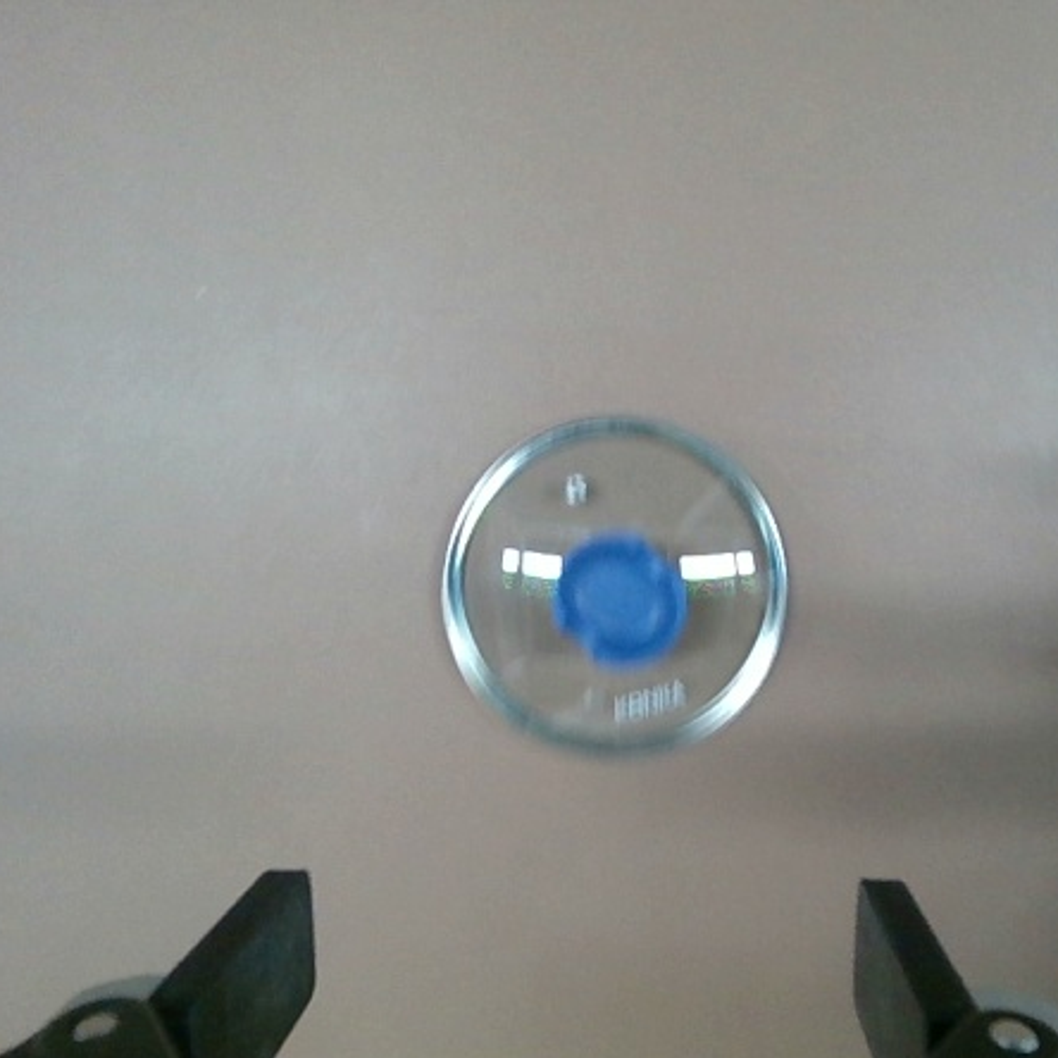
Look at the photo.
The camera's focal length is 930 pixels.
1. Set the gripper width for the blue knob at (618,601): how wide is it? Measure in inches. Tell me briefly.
The breadth of the blue knob at (618,601) is about 2.5 inches.
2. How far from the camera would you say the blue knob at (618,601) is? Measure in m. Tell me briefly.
The estimated depth of the blue knob at (618,601) from the camera is 0.431 metres.
